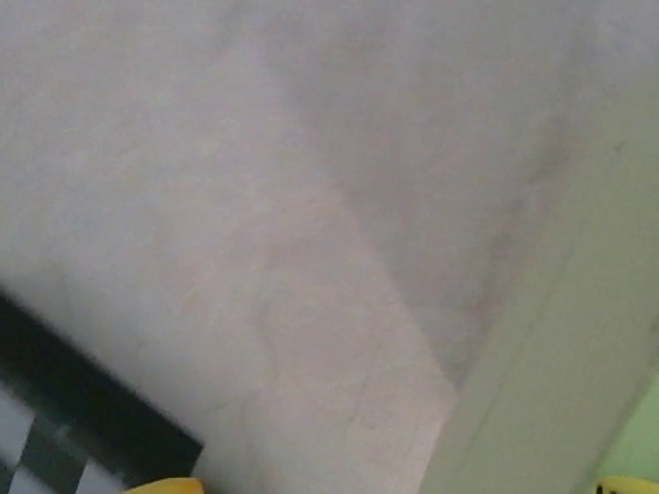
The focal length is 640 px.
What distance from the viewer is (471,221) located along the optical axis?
26.5cm

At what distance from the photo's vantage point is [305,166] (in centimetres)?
29.4

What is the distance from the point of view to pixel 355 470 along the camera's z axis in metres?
0.320

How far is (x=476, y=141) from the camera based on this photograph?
0.257 metres

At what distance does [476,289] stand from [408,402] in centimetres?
6.7

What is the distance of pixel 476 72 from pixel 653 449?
173 millimetres

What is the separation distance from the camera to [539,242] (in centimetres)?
25.4

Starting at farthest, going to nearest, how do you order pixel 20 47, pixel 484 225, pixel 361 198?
1. pixel 20 47
2. pixel 361 198
3. pixel 484 225

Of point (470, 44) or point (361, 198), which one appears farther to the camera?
point (361, 198)

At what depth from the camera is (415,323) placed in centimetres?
28.7

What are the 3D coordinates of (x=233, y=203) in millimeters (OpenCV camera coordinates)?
(-46, -21, 315)

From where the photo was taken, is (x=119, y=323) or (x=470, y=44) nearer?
(x=470, y=44)

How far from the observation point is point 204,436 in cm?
35.9

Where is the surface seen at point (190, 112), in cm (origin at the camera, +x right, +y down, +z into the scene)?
(-6.6, -6.4, 31.4)

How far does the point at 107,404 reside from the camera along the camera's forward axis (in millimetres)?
362

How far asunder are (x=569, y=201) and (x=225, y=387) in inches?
7.97

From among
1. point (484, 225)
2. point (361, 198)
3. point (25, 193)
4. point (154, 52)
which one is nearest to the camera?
point (484, 225)

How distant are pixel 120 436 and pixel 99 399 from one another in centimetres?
2.8

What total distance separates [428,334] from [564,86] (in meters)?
0.120

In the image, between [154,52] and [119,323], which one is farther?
[119,323]

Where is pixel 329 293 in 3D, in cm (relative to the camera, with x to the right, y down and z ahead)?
(0.0, 2.2, 30.3)

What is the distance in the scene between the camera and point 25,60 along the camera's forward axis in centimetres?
35.2

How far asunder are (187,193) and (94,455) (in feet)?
0.480
